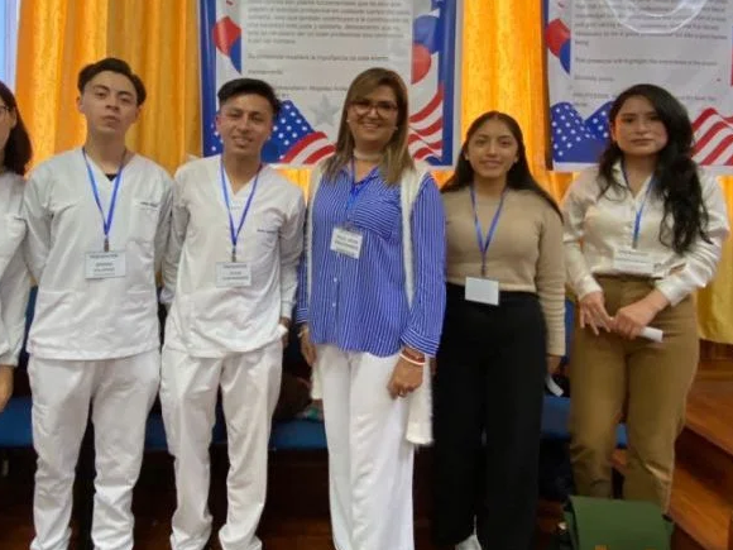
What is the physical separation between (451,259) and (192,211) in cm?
82

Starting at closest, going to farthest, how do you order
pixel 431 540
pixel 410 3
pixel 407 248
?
pixel 407 248, pixel 431 540, pixel 410 3

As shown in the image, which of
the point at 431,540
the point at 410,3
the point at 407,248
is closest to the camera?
the point at 407,248

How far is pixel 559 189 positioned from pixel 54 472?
246cm

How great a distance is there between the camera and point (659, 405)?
233 cm

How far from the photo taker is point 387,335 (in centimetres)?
210

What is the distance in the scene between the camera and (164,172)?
232cm

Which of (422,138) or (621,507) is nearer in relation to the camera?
(621,507)

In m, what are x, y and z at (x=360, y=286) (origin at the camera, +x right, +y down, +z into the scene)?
(-0.02, 0.03, 2.12)

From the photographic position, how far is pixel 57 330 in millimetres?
2106

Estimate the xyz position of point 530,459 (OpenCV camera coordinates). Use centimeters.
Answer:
(51, 57, 233)

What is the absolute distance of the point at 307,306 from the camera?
2286mm

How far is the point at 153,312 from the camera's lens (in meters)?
2.26

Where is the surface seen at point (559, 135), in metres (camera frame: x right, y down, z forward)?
(0.85, -0.62, 3.33)

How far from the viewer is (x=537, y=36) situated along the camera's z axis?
337 cm

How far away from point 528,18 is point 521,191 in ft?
4.45

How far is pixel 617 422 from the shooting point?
243 cm

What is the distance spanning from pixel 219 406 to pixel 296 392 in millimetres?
301

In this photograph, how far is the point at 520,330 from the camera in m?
2.26

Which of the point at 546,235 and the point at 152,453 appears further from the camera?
the point at 152,453

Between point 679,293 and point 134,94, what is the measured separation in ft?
5.74

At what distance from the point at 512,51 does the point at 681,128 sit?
119 centimetres
